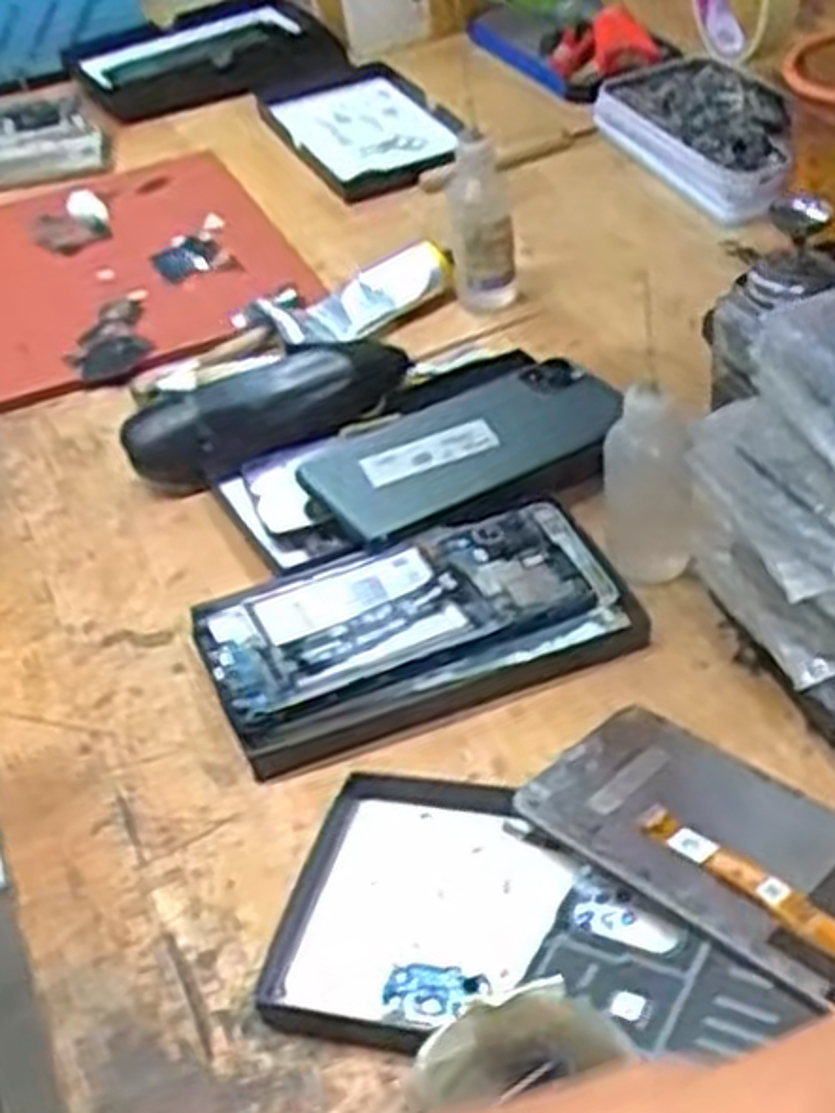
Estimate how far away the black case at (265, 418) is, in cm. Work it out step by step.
Edge pixels: (130, 466), (401, 349)
True size ~ 14.6 cm
Size in the image = sqrt((401 - 130)**2 + (466 - 349)**2) = 295 px
Focal length ~ 1340 px
Depth = focal length * true size / size in the image = 1340 * 14.6 / 295 = 66.3 cm
